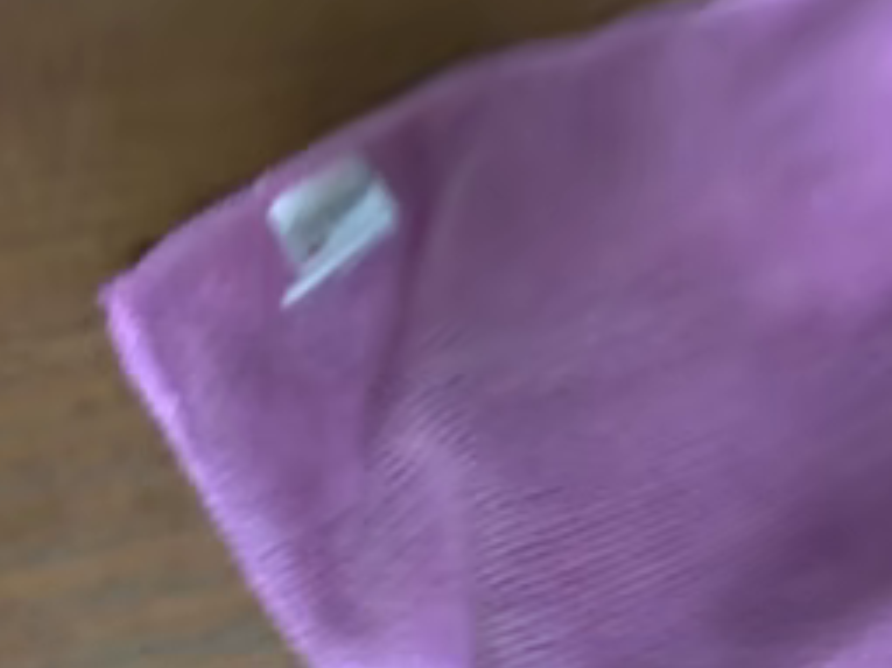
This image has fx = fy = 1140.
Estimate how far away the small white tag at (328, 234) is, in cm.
21.6
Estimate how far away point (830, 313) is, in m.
0.229
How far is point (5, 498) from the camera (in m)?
0.200
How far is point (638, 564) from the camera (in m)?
0.196
